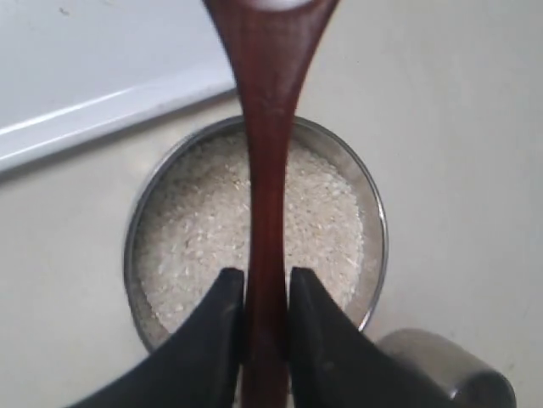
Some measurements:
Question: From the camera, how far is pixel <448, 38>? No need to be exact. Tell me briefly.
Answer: The distance between the lens and pixel <448, 38> is 33 cm.

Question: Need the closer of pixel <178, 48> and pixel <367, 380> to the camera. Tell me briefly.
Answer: Weighing pixel <178, 48> against pixel <367, 380> for camera distance, the nearer is pixel <367, 380>.

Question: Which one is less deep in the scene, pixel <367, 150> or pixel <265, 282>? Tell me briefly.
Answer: The nearer to the camera, of pixel <367, 150> and pixel <265, 282>, is pixel <265, 282>.

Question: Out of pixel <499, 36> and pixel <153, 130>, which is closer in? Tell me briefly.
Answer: Between pixel <499, 36> and pixel <153, 130>, the lens is nearest to pixel <153, 130>.

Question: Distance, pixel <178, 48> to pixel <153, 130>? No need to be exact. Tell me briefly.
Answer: As the crow flies, pixel <178, 48> to pixel <153, 130> is 5 cm.

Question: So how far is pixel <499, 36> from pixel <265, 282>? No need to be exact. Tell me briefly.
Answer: The distance from pixel <499, 36> to pixel <265, 282> is 35 cm.

